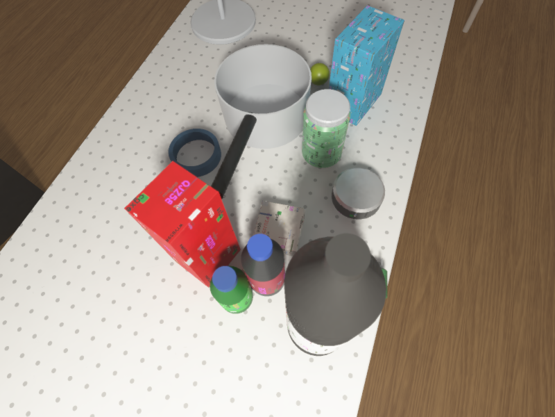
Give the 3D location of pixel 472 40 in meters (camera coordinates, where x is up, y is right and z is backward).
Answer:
(0.845, 0.985, -1.739)

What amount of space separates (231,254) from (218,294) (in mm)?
101

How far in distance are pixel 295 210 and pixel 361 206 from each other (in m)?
0.105

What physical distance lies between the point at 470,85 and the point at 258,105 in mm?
1358

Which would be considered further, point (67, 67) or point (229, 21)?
point (67, 67)

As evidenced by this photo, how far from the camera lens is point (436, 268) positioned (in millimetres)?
1228

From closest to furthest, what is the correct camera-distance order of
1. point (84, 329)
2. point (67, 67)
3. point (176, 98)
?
point (84, 329) → point (176, 98) → point (67, 67)

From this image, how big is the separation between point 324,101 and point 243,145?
143 mm

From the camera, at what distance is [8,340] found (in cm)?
51.2

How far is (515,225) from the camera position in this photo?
4.231 feet

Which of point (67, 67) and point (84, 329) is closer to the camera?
point (84, 329)

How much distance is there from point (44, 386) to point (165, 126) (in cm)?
46.8

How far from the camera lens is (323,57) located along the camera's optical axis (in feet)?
2.474

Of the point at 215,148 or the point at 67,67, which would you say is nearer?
the point at 215,148

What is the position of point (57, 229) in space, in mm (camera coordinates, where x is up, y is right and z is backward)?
(-35, -376, -591)

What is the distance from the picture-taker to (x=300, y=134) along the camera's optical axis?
66.3 cm

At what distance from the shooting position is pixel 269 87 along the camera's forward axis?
714mm

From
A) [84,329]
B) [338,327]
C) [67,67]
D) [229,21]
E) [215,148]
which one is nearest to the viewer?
[338,327]

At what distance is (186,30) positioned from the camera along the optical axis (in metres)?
0.811

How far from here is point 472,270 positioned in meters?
1.221

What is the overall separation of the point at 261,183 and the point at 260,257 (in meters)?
0.237

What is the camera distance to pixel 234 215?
23.26 inches

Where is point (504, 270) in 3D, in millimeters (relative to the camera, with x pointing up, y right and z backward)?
(-217, 799, -1217)
